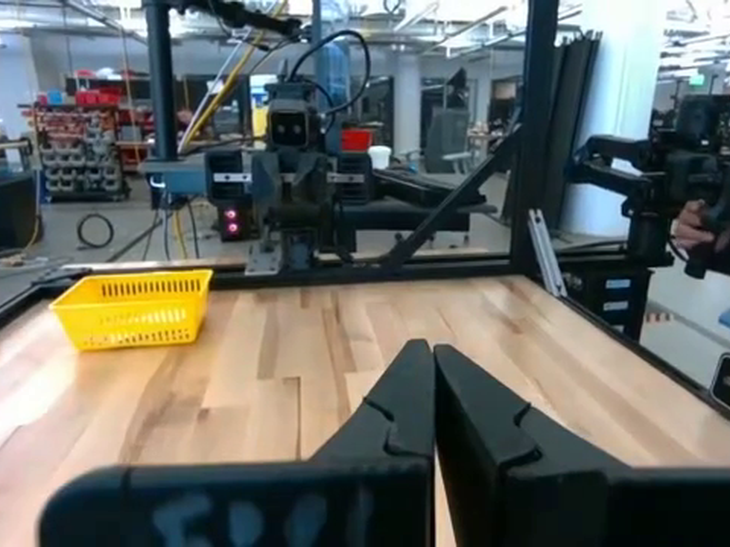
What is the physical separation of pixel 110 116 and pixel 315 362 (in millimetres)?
3679

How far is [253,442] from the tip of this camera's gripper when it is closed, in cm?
23.4

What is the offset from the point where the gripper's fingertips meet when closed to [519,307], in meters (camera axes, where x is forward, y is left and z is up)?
(0.361, -0.134, -0.013)

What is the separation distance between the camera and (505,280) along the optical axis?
0.53m

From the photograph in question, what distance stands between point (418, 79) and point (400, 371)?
9.703 feet

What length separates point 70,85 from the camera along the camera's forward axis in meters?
3.36

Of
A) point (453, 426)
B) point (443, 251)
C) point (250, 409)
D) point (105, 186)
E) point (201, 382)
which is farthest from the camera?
point (105, 186)

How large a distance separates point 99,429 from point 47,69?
3.82 meters

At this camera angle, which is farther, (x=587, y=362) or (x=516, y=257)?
(x=516, y=257)

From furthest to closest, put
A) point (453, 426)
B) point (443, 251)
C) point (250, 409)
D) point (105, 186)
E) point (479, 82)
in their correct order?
point (105, 186) > point (479, 82) > point (443, 251) > point (250, 409) > point (453, 426)

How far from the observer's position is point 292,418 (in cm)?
32.9

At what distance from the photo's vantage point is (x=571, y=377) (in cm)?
36.4

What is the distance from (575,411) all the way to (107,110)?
12.561 feet

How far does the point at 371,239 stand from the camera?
0.71 meters

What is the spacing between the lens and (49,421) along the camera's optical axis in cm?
32.9

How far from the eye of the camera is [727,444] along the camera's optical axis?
11.62 inches

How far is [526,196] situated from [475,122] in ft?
7.37

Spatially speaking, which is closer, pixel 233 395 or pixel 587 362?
pixel 233 395

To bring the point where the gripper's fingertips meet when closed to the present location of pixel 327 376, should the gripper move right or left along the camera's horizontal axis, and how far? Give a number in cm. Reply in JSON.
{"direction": "left", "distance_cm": 4.4}

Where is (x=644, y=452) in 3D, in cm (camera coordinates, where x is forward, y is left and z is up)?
(29.2, -17.2, -11.0)

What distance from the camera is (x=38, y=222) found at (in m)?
3.28

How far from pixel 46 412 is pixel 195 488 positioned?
0.37 metres

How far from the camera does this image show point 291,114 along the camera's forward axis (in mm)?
519

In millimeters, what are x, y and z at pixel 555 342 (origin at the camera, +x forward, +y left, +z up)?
(410, -163, -59)

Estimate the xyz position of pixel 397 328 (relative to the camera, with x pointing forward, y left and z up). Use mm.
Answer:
(434, -29, -49)

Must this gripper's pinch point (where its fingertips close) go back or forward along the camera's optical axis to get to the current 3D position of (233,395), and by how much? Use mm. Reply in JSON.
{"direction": "forward", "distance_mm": 244}
